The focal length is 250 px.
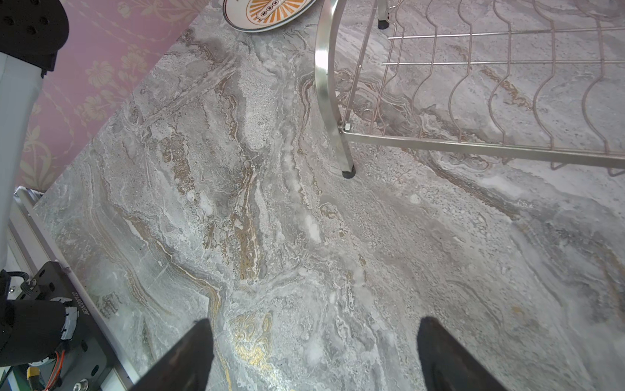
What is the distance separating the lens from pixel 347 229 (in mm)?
275

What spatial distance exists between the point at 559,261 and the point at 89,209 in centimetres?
59.3

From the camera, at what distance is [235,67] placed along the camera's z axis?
16.67 inches

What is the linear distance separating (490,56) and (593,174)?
16.3 cm

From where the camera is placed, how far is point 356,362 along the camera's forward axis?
230 mm

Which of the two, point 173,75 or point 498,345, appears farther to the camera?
point 173,75

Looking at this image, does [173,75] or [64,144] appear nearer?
[173,75]

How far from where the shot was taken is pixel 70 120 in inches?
19.09

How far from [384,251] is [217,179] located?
236mm

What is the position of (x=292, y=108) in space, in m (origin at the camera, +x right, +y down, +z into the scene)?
(-0.029, -0.117, 0.357)

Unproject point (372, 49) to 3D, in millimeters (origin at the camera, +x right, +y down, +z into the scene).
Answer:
(86, -196, 357)

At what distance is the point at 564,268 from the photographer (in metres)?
0.214

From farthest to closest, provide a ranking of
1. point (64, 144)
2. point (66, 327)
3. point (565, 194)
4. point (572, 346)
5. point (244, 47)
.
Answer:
1. point (64, 144)
2. point (244, 47)
3. point (66, 327)
4. point (565, 194)
5. point (572, 346)

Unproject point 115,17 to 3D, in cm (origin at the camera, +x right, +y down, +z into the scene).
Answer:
(-37.8, -31.9, 47.3)

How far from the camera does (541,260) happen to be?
0.220 metres

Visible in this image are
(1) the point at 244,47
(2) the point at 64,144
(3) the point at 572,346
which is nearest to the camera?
(3) the point at 572,346

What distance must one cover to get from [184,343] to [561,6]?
1.588ft

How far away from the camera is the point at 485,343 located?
0.692ft

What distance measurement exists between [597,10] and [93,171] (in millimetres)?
737

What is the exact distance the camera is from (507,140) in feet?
0.865

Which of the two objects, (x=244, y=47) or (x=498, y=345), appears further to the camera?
(x=244, y=47)

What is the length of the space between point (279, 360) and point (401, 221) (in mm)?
178

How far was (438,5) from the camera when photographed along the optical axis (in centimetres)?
35.3
